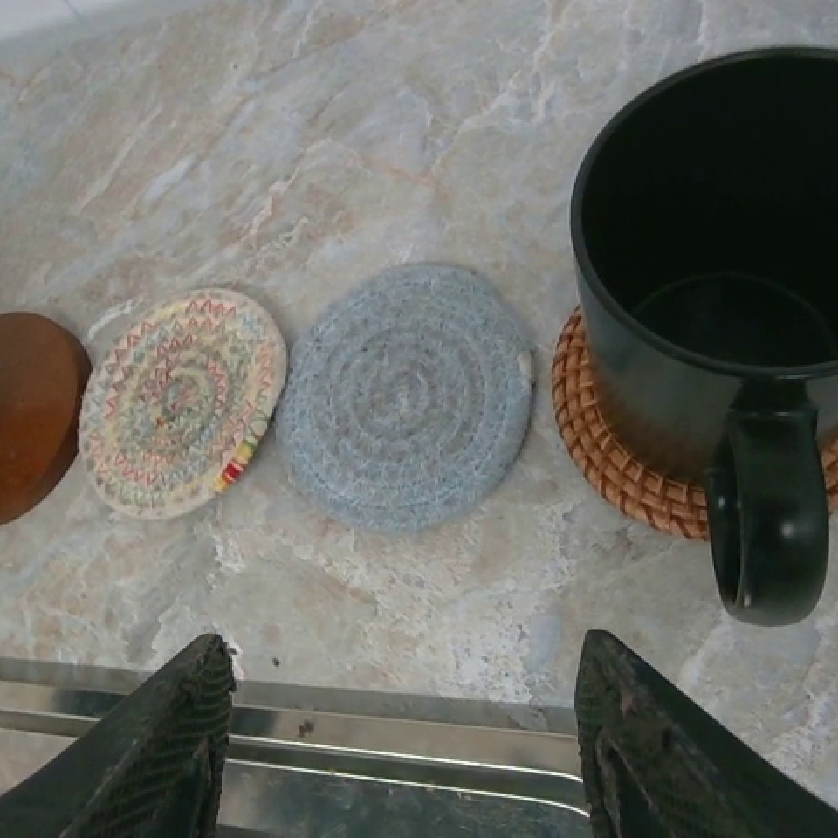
Which direction, right or left, would a robot push the black mug to get it to the wicker coaster at column 610, row 472?
left
gripper needs to avoid the tray at column 34, row 699 — move left or right?
right
How do I get the wicker coaster at column 610, row 472 to the location of the patterned at column 182, row 402? Answer in camera directions: left/right, up/down, forward/back. Give it in inches.
left 6.4 / up 1.0 / forward 2.7
